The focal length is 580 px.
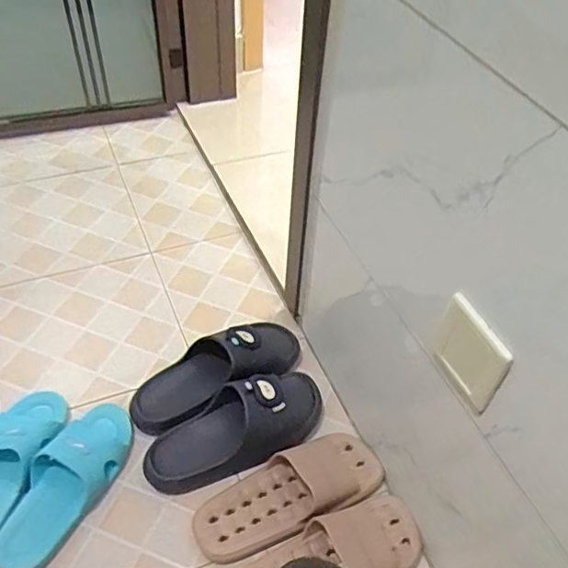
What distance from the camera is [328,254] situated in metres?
0.928

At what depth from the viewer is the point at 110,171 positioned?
1353 millimetres

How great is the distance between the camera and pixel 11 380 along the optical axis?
945 mm

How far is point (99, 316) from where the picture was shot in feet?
3.395

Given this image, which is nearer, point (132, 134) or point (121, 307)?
point (121, 307)

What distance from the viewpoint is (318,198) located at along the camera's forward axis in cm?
82.8

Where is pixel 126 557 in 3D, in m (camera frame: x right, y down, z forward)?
(-0.209, 0.363, 0.757)

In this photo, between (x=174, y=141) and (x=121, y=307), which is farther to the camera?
(x=174, y=141)

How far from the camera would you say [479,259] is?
97.4cm

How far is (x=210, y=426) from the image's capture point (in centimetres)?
84.7

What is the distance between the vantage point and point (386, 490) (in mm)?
817

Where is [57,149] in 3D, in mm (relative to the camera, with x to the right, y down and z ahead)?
(-536, -317, 1412)

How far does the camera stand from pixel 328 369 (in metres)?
1.068

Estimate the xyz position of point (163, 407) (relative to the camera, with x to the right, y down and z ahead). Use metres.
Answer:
(-0.185, 0.189, 0.884)

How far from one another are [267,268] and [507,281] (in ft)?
1.439

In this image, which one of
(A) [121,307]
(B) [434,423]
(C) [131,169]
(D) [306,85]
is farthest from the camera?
(C) [131,169]

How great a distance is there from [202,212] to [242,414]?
54.5 cm

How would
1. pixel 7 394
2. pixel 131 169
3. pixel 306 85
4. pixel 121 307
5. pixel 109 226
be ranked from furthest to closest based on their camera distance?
pixel 131 169, pixel 109 226, pixel 121 307, pixel 7 394, pixel 306 85

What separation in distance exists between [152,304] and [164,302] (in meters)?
0.022

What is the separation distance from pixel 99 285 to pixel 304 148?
52.2 centimetres

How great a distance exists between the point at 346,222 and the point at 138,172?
0.678 m

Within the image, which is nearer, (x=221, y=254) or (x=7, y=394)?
(x=7, y=394)

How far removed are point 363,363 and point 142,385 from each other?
15.76 inches
